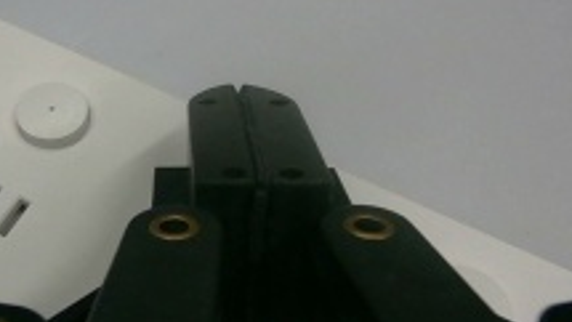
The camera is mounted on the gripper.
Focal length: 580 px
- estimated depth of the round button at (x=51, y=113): 108 mm
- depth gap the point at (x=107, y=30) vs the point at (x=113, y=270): 100 mm
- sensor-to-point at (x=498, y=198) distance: 159 mm
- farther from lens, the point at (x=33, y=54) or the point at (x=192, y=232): The point at (x=33, y=54)
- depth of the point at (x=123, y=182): 105 mm
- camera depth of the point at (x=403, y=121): 167 mm
